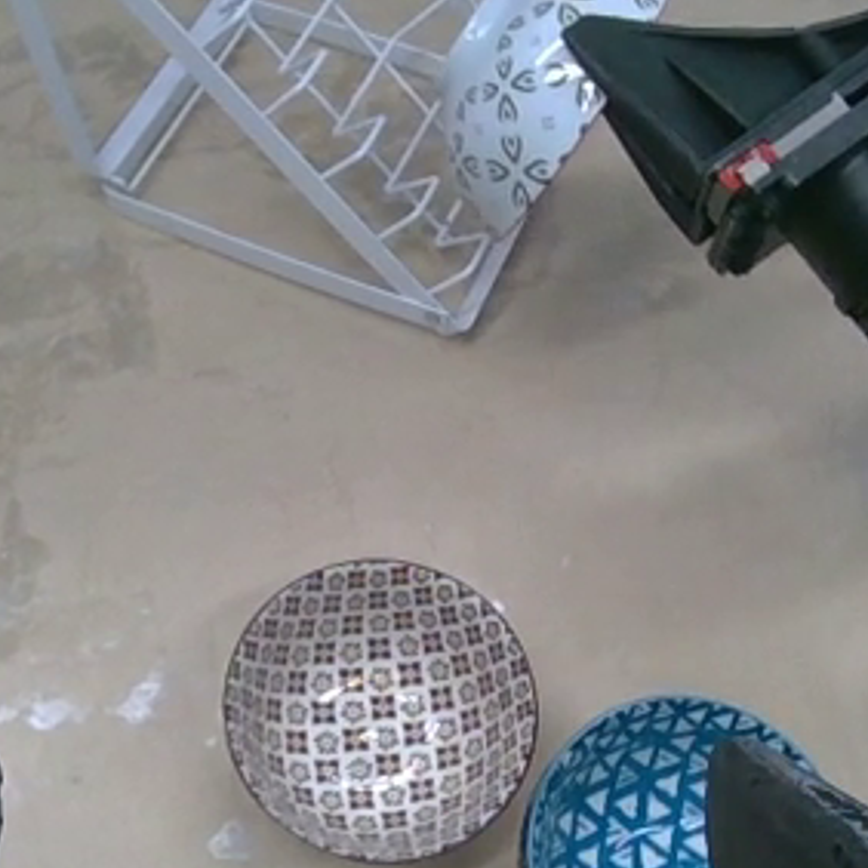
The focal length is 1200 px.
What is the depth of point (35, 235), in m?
0.587
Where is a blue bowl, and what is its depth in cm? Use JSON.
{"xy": [617, 826], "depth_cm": 45.6}
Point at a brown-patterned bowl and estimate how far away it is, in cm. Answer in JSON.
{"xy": [383, 687], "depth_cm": 49.0}
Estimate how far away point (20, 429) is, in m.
0.539
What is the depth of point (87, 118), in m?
0.623
